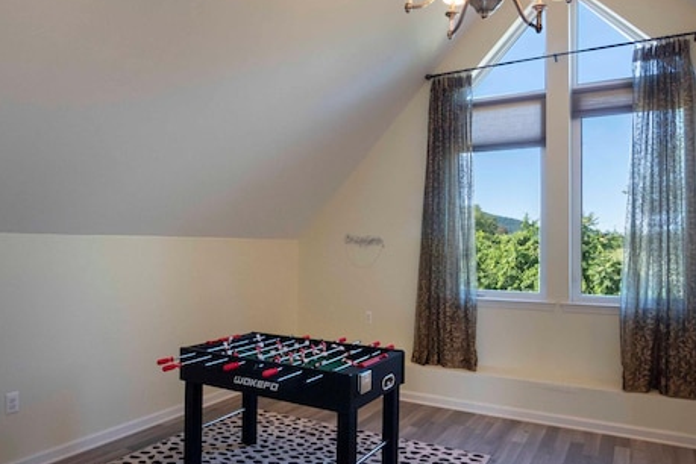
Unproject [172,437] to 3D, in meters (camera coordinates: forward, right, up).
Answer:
(3.58, -1.25, -1.48)

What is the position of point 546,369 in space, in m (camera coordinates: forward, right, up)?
(3.97, 1.71, -1.18)

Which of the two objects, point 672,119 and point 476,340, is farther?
point 476,340

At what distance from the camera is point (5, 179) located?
2.76 metres

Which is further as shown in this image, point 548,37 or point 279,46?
point 548,37

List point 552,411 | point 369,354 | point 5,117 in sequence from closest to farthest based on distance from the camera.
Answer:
point 5,117 → point 369,354 → point 552,411

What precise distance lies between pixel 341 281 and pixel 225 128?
221 cm

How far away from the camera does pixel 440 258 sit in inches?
170

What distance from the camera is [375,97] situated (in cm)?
422

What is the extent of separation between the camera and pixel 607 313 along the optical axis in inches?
147

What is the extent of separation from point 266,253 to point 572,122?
3.16m

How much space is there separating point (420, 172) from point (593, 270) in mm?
1781

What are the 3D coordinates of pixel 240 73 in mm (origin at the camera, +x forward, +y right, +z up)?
(3084, -651, 977)

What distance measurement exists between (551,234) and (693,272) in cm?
108

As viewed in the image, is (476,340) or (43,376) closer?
(43,376)

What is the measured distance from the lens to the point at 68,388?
3.41 meters

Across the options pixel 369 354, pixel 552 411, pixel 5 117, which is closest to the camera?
pixel 5 117

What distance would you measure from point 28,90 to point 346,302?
3302 millimetres

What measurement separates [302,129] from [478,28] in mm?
1933

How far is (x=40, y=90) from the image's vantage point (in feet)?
8.06

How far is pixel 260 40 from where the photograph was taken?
2.97m

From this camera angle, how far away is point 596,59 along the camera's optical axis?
3.91m

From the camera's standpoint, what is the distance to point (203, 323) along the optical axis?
4.33 meters
